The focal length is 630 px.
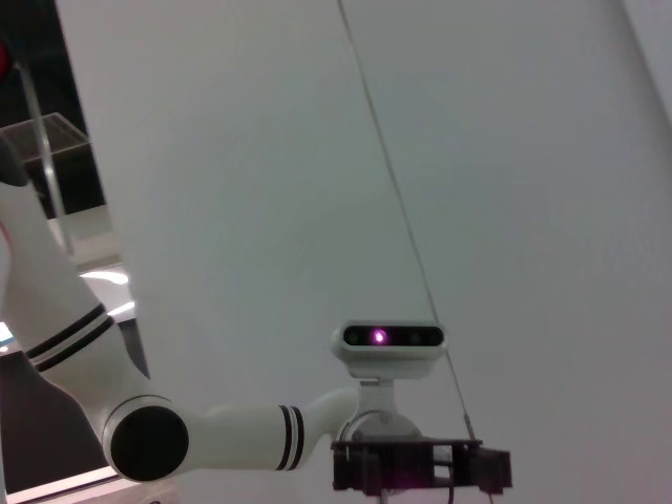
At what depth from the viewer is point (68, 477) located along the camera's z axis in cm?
398.4

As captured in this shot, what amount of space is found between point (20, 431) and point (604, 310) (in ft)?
13.575

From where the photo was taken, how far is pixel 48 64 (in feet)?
10.576

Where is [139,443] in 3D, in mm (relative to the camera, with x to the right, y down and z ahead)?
(-164, 153, 516)

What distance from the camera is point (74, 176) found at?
3.772 meters

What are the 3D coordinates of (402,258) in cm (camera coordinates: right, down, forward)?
(7.6, 0.7, 81.0)

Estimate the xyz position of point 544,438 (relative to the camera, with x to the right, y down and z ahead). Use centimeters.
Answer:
(24.3, 22.4, 77.5)

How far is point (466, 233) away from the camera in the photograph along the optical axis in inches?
31.74

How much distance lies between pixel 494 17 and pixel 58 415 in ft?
13.037

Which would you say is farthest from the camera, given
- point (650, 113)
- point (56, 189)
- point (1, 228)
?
point (56, 189)

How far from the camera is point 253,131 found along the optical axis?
845 mm

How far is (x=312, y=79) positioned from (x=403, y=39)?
0.130m

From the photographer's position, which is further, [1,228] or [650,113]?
[650,113]

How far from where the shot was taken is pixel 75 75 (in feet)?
2.878

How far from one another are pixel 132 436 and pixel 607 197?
0.607m

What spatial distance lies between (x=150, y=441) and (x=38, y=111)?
3399mm

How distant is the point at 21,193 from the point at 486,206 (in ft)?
1.727

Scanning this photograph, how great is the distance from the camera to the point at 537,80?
32.02 inches

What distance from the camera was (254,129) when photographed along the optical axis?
2.774 feet

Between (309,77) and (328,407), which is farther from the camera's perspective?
(309,77)

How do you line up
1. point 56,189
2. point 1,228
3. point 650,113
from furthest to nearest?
point 56,189, point 650,113, point 1,228

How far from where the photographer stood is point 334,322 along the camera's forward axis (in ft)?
2.660

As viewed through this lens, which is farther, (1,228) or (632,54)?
(632,54)
